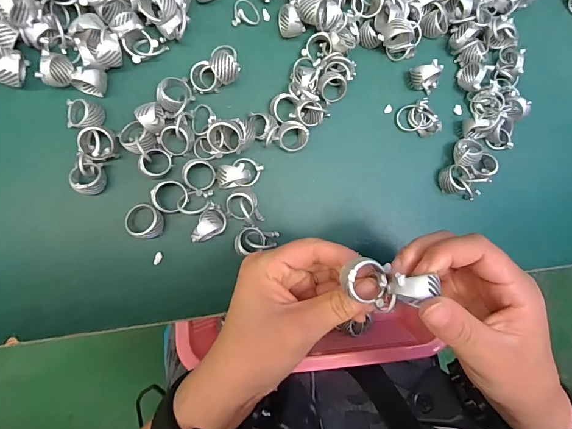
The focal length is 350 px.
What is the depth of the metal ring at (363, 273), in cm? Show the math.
Edge pixels: (366, 257), (366, 305)
Actual span ≈ 2.4 cm
Span in the image = 305 - 257 = 48 px
Distance = focal length · actual span / span in the image = 350 · 2.4 / 48 = 17.5 cm
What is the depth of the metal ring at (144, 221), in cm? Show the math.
Edge pixels: (124, 221), (165, 221)
Actual span ≈ 3.0 cm
Span in the image = 165 - 124 = 41 px
Distance = focal length · actual span / span in the image = 350 · 3.0 / 41 = 25.6 cm
